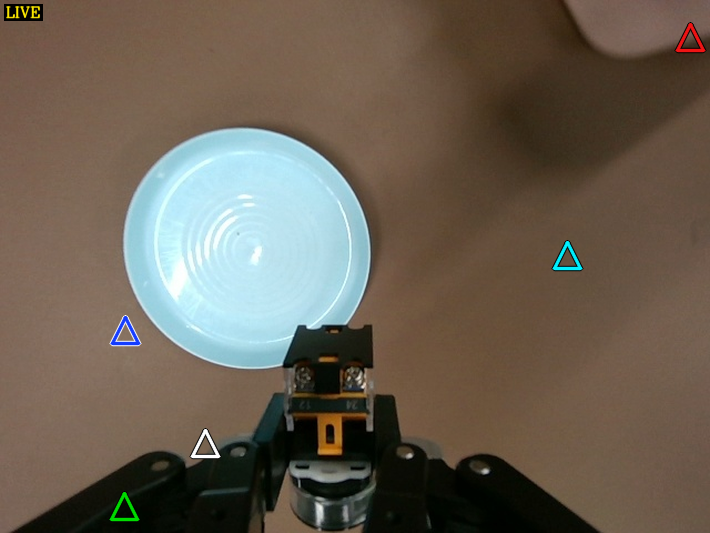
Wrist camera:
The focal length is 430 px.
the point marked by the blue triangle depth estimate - 0.35 meters
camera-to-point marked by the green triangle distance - 0.09 meters
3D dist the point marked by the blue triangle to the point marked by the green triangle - 0.29 meters
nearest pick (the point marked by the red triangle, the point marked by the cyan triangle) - the point marked by the red triangle
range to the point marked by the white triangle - 0.38 meters
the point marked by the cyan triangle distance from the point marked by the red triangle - 0.17 meters
